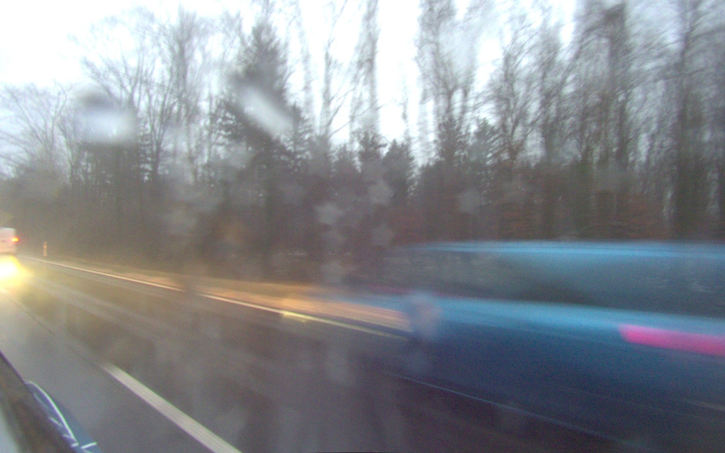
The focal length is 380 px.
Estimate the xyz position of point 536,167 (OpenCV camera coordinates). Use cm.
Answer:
(590, -184, 1240)

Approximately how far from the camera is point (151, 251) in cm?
3415

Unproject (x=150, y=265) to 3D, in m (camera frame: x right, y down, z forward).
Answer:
(-15.93, 2.98, 29.02)

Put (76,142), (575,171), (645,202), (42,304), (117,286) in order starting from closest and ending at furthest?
(42,304) → (117,286) → (645,202) → (575,171) → (76,142)

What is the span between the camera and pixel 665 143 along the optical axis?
26818 millimetres

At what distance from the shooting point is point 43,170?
56415 mm

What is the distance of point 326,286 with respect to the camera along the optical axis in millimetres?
14860

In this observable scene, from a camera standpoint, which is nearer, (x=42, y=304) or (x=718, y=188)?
(x=42, y=304)

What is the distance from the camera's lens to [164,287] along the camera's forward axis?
36.9ft

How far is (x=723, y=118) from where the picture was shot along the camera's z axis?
49.4 ft

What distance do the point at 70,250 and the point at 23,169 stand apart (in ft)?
59.0

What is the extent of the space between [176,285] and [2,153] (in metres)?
48.8

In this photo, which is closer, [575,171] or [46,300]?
[46,300]

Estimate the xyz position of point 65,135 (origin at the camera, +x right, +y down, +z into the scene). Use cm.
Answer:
(-4583, -1369, 5925)

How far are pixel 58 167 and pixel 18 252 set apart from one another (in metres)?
44.0

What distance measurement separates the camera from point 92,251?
119ft

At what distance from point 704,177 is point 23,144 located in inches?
2572

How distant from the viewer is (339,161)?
61.0 feet

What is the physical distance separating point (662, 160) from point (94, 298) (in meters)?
33.9

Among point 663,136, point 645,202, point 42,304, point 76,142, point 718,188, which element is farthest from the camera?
point 76,142

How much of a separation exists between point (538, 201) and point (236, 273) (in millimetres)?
14057

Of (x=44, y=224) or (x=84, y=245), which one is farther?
(x=44, y=224)

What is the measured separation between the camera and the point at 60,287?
11.1m
